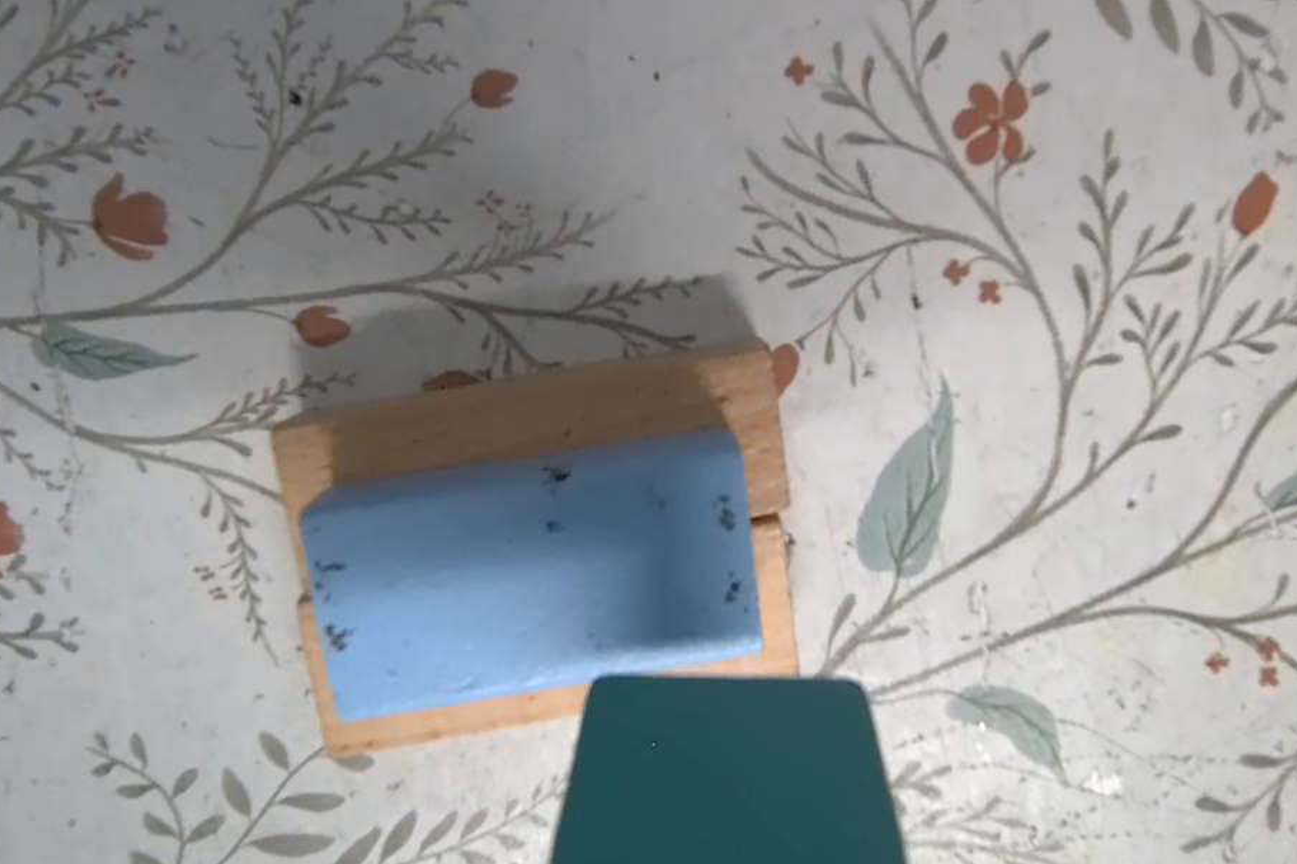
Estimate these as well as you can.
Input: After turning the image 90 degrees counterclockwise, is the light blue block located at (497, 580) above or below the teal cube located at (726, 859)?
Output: below
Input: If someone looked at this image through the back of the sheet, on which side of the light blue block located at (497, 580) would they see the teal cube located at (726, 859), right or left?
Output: left
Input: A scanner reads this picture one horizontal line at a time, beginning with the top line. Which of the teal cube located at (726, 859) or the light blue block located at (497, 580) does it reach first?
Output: the light blue block
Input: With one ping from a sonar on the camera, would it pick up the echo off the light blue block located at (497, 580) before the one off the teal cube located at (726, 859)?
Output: no
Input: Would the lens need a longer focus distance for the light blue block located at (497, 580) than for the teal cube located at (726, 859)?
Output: yes
